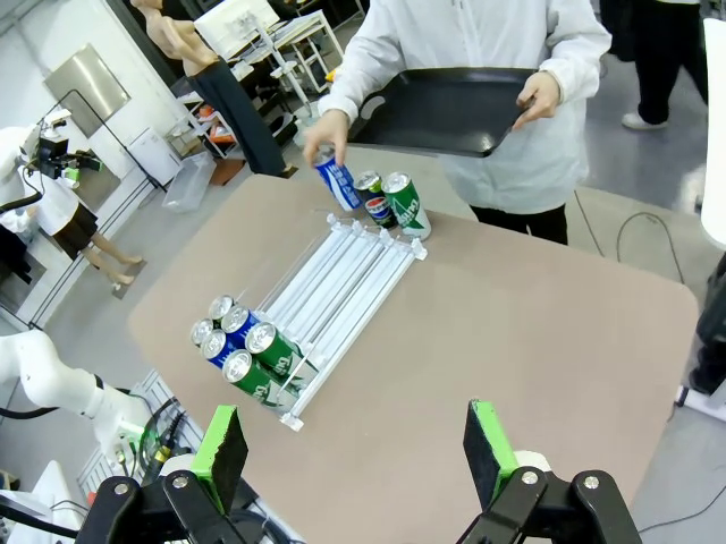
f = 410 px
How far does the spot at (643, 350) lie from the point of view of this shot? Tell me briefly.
0.47 m, roughly.
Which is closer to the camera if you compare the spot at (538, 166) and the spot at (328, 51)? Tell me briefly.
That's the spot at (538, 166).
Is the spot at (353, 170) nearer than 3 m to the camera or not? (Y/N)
Y.
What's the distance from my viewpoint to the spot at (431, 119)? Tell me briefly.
Approximately 0.63 m.
